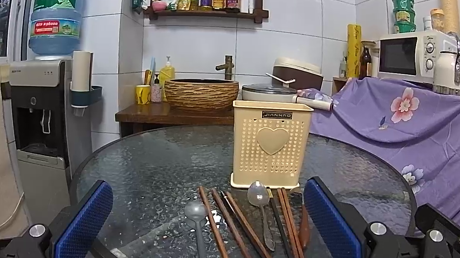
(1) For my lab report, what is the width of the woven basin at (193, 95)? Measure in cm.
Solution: About 15 centimeters.
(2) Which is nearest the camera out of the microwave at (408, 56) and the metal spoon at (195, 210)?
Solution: Closer: the metal spoon
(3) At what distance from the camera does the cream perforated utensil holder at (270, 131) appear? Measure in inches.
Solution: I'd say 16 inches.
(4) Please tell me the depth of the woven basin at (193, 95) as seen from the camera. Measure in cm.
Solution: Somewhere near 107 centimeters.
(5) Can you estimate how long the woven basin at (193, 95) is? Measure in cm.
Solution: 35 centimeters or so.
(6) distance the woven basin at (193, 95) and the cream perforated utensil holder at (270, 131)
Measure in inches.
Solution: approx 28 inches
